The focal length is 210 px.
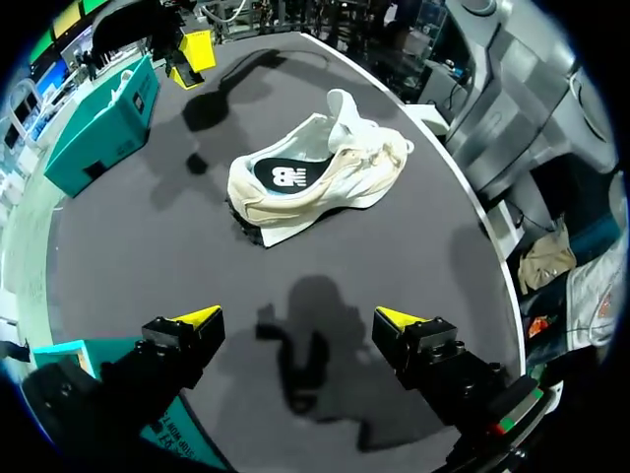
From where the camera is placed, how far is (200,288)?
250 millimetres

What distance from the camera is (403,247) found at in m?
0.288

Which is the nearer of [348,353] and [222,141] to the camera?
[348,353]

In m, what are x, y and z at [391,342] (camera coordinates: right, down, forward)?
(0.039, 0.050, 0.083)

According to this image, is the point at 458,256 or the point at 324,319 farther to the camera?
the point at 458,256

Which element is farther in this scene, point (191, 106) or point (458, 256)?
point (191, 106)

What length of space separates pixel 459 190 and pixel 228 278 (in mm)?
448

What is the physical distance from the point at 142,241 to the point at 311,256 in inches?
10.93

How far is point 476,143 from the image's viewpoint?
0.444 meters

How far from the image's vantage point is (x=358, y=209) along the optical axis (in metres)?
0.303

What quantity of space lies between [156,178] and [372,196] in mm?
379

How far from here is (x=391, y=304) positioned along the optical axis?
10.21 inches

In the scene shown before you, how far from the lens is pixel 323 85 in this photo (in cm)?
41.9

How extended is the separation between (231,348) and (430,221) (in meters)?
0.357

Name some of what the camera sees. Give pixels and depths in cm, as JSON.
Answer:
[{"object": "sneaker", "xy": [315, 171], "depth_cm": 25.4}]

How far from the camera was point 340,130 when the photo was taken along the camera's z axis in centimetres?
18.7

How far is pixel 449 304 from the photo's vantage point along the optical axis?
0.857 ft

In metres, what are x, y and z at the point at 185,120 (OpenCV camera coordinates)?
(-0.276, -0.258, 0.355)
